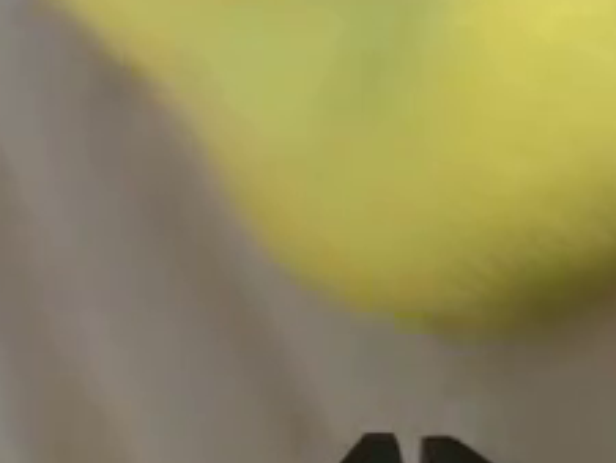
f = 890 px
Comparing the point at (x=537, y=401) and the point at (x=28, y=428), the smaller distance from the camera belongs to the point at (x=537, y=401).
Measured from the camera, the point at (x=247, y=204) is 14.0 centimeters away.
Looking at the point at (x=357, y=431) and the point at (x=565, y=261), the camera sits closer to the point at (x=565, y=261).
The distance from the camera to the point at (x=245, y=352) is 14.2 centimeters.
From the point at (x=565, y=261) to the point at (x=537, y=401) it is 1.7 centimeters.
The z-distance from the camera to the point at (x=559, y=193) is 10.3 centimeters.
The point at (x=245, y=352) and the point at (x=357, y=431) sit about 2.6 centimeters from each other.
